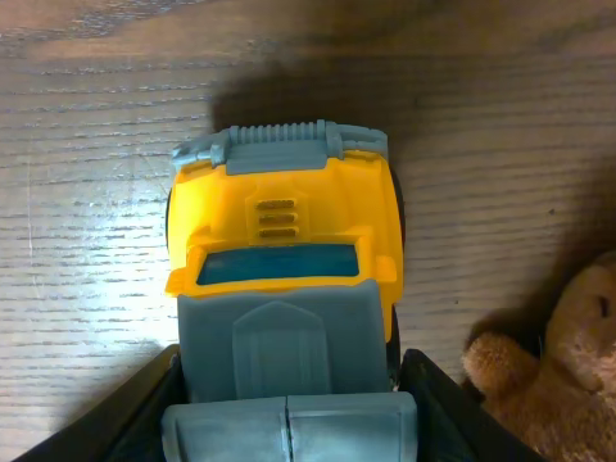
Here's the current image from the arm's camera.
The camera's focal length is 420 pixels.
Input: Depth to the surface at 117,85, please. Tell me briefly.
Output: About 12.0 cm.
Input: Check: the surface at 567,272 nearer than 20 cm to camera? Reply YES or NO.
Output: YES
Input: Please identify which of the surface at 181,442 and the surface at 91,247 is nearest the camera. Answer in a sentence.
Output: The surface at 181,442 sits closer.
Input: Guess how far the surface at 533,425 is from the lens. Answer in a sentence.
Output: It's 12.8 cm away.
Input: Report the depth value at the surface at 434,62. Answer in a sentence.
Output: The camera is 12.1 cm from the surface at 434,62.
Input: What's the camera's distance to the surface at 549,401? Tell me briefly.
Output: Around 12.8 cm.
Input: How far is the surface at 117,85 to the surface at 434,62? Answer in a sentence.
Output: I'd say 9.3 cm.
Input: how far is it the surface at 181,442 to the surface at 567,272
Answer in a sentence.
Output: It comes to 13.9 cm.
